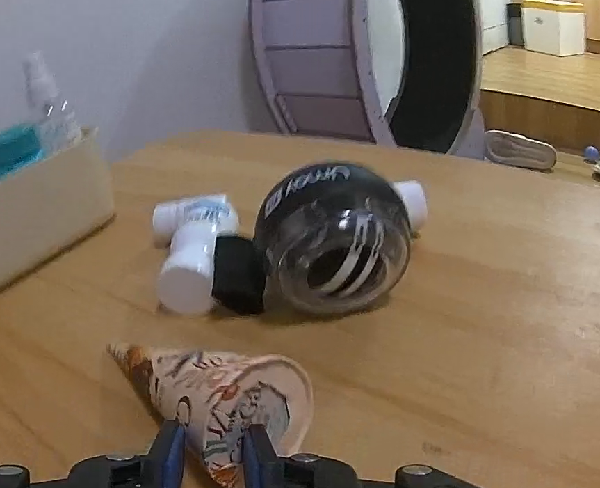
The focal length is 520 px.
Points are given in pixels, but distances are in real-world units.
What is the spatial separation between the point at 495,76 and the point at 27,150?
227.8 cm

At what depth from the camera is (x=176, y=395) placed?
0.16 metres

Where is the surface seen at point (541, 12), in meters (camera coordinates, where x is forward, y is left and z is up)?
(2.615, -1.466, 1.385)

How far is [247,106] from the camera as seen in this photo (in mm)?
1349

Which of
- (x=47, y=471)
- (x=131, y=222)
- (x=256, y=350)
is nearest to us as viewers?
(x=47, y=471)

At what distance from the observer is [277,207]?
0.731ft

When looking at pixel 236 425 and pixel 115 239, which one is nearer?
pixel 236 425

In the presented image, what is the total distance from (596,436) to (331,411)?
0.11 metres

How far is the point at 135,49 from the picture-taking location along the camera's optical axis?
1040mm

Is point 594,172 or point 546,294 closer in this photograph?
point 546,294

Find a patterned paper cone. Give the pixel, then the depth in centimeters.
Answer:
(222,399), 14.4 centimeters

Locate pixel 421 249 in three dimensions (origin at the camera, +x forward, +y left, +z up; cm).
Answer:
(29.5, -7.0, -0.2)

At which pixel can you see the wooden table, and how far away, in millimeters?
(548, 371), 200 millimeters

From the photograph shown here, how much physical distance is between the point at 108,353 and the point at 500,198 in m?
0.27

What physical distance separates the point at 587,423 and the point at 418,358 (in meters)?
0.08

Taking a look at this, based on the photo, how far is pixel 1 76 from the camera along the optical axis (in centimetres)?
81.5

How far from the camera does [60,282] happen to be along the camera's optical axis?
0.31 m

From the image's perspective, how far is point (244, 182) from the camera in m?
0.41

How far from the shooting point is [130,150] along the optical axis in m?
1.09
